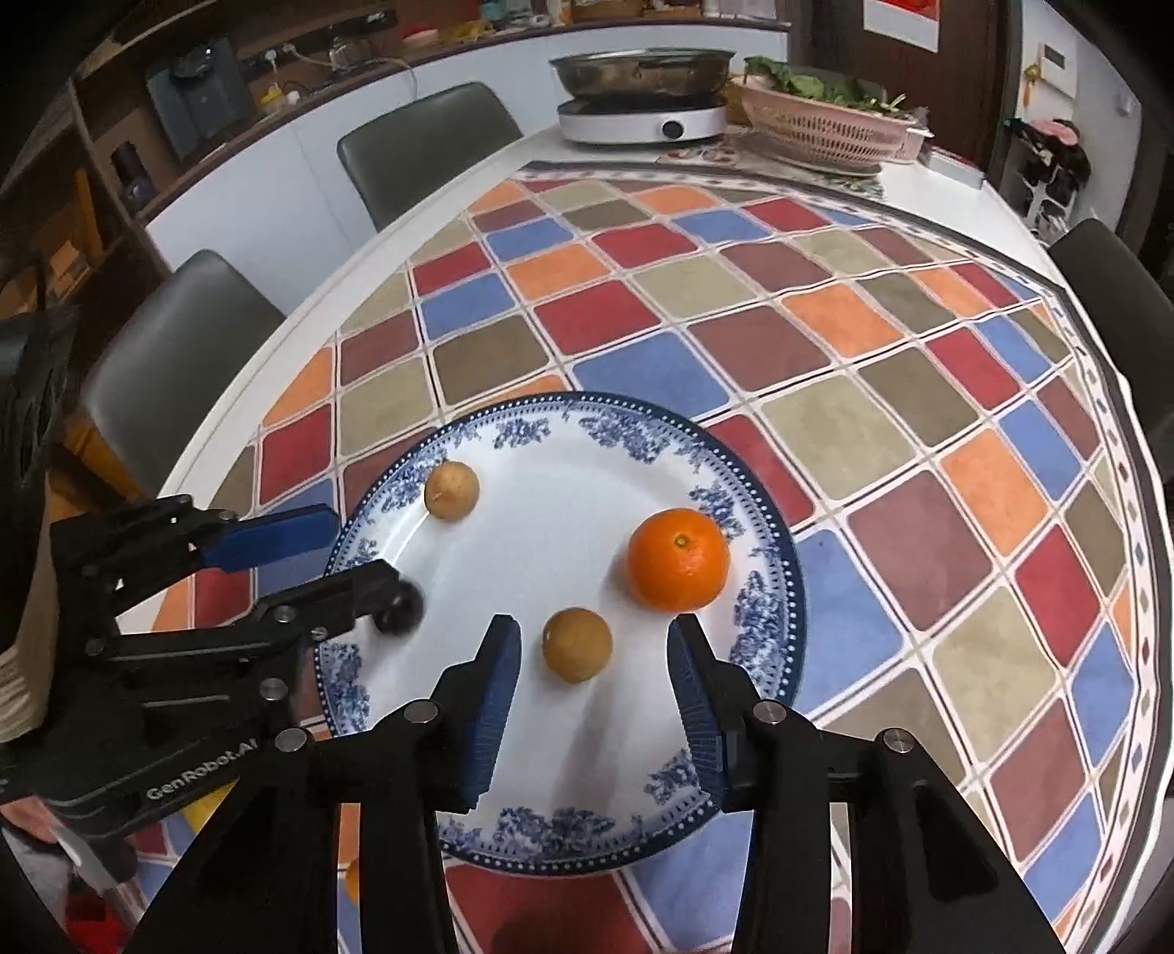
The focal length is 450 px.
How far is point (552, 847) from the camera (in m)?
0.13
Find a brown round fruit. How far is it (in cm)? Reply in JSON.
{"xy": [576, 644], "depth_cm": 15.6}
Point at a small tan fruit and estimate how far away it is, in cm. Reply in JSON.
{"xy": [451, 490], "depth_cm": 20.0}
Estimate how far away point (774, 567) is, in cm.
17.1
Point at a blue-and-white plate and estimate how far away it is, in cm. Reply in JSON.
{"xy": [770, 544], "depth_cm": 17.6}
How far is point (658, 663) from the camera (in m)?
0.17
